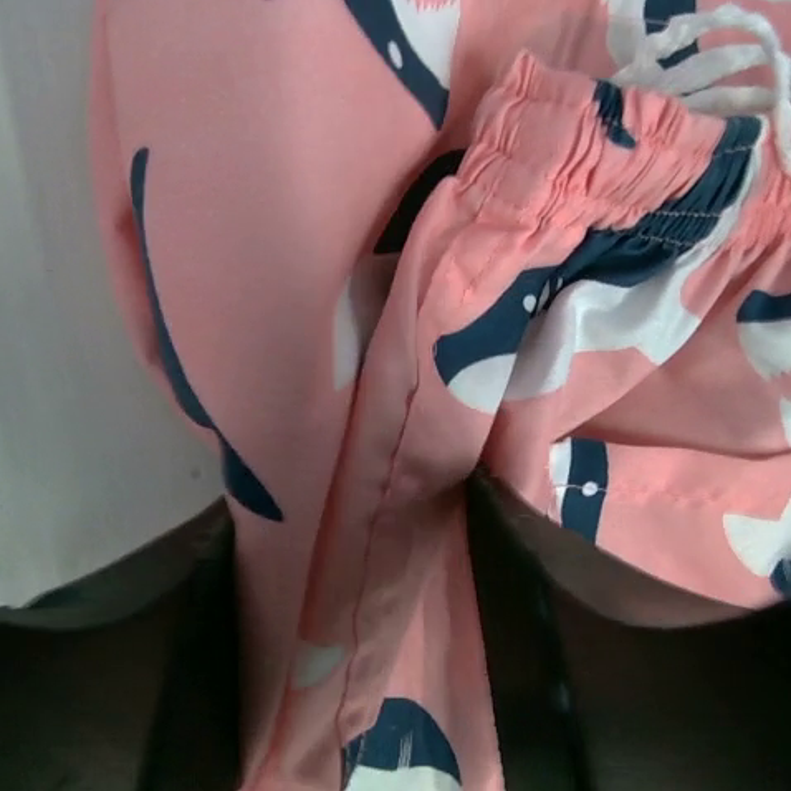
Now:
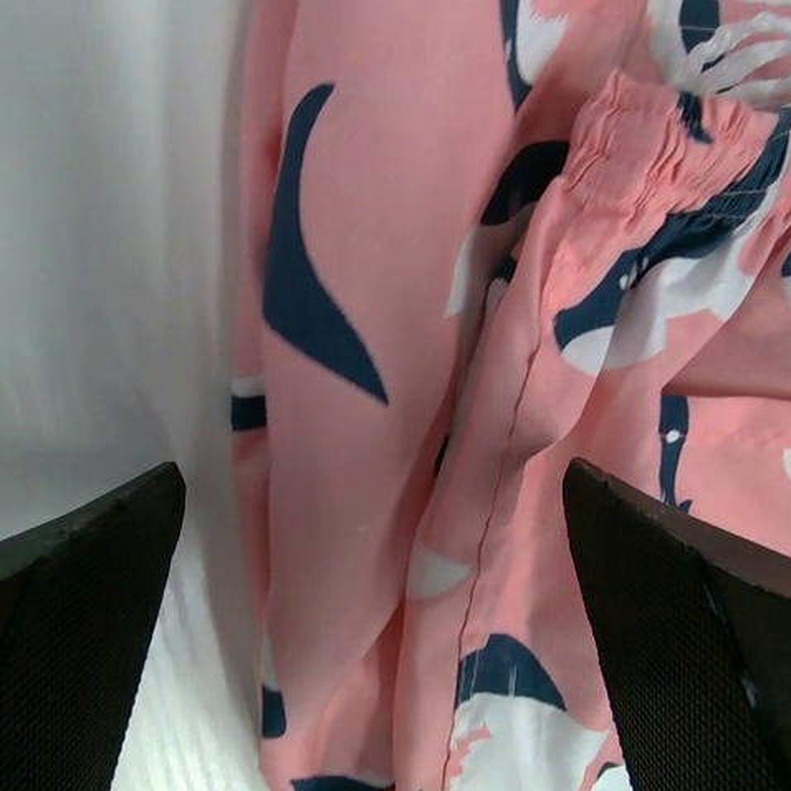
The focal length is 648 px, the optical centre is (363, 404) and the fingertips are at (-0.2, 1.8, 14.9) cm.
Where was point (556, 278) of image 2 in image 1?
[436, 299]
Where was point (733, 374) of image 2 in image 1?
[670, 427]
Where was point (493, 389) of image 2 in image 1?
[366, 436]
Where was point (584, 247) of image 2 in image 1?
[473, 263]
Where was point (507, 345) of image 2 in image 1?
[379, 380]
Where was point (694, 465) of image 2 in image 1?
[617, 524]
